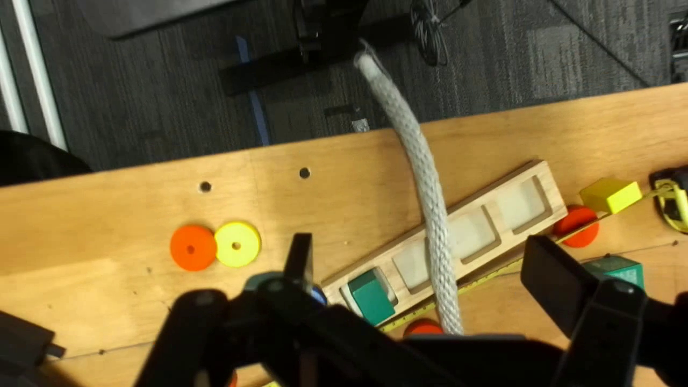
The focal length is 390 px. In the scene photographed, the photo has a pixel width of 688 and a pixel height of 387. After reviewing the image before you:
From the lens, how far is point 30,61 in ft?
3.528

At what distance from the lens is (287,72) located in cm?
113.4

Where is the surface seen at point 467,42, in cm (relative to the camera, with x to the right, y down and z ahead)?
(36.6, -46.3, 118.9)

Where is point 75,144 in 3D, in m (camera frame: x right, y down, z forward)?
(-0.772, -0.146, 1.129)

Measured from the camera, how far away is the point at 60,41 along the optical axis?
3.598 feet

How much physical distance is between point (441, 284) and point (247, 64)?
39.09 inches

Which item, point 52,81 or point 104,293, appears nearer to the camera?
point 104,293

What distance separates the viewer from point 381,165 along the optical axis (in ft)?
1.056

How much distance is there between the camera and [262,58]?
1.126 meters

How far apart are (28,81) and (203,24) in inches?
20.08

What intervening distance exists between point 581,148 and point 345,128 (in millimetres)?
906

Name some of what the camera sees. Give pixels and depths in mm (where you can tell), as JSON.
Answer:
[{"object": "wooden pallet", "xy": [501, 222], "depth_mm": 328}, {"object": "white rope", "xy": [430, 177]}]

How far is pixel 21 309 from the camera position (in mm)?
313

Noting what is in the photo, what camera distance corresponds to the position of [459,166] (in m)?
0.328

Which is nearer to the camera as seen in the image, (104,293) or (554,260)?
(554,260)

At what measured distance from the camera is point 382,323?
0.335 metres

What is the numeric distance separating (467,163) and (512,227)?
67 mm
